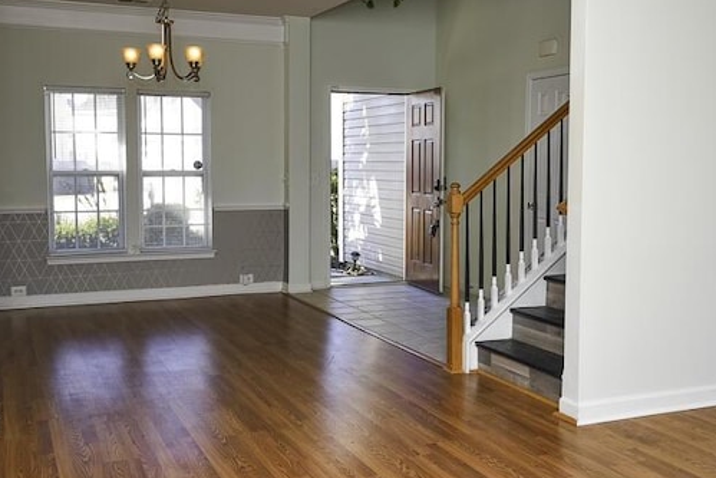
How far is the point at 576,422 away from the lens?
159 inches

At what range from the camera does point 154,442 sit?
12.4 feet

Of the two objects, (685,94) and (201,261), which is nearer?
(685,94)

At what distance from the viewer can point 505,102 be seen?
23.9 feet

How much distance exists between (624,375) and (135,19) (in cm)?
529

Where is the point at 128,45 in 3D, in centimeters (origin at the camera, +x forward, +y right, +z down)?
(732, -204, -172)

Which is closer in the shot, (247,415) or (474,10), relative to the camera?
(247,415)

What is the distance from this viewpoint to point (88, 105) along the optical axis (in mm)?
7264

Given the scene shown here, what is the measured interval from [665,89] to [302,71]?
4.34 m

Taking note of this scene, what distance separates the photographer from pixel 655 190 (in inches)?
163

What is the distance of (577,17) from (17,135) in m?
5.00

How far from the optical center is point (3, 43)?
6896 millimetres

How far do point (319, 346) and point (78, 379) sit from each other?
5.35 feet

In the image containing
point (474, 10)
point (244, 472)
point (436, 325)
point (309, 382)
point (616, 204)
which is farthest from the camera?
point (474, 10)

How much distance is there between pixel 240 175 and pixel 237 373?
10.6 feet

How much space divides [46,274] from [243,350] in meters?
2.56

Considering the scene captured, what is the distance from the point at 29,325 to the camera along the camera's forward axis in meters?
6.42

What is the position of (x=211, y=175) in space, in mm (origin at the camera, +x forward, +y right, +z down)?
(7764, -1376, -594)

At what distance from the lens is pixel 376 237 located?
987 cm

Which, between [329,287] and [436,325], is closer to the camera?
[436,325]

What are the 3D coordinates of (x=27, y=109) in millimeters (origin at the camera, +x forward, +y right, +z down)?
(7028, -2812, -1100)

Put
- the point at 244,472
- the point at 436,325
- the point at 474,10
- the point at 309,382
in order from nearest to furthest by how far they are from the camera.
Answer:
1. the point at 244,472
2. the point at 309,382
3. the point at 436,325
4. the point at 474,10

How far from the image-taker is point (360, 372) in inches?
198
